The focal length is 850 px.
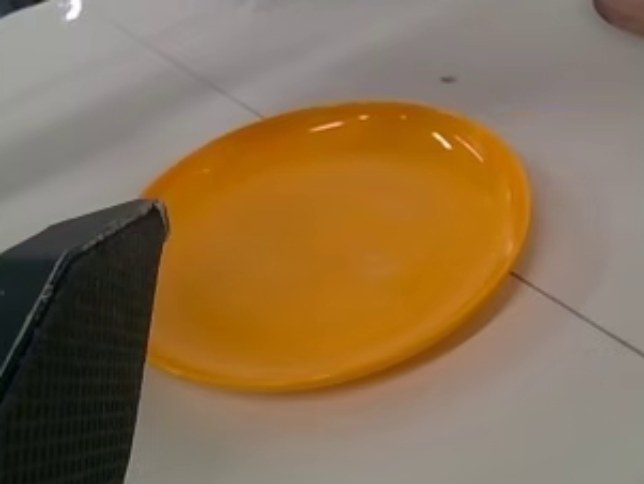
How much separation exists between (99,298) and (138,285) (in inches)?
0.48

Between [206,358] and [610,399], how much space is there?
0.499 ft

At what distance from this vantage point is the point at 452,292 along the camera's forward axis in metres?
0.337

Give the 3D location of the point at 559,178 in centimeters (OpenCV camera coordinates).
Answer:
(11.3, -3.0, 39.7)

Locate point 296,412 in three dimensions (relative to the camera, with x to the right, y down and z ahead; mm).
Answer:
(-9, 63, 319)

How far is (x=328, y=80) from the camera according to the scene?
0.526 m

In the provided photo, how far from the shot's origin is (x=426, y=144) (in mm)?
425

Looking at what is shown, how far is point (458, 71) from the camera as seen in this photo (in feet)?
1.641

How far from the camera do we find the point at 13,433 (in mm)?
64

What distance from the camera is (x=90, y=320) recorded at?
0.078 metres

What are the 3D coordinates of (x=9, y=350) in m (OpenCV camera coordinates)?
(-0.024, 0.008, 0.066)

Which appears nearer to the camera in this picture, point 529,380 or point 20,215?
point 529,380

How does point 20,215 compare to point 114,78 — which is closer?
point 20,215

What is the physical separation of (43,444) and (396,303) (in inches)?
11.07

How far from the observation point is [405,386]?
31.7 cm

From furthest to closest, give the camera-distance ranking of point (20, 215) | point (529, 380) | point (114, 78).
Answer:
point (114, 78)
point (20, 215)
point (529, 380)

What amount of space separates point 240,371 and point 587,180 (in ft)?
0.608

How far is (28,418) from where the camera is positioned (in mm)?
66

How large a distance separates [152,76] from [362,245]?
28.6 cm

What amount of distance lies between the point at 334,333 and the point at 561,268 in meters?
0.098

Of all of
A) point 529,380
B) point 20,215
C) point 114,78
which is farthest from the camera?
point 114,78

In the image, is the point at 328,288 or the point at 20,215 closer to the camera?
the point at 328,288

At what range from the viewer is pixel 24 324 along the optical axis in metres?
0.069
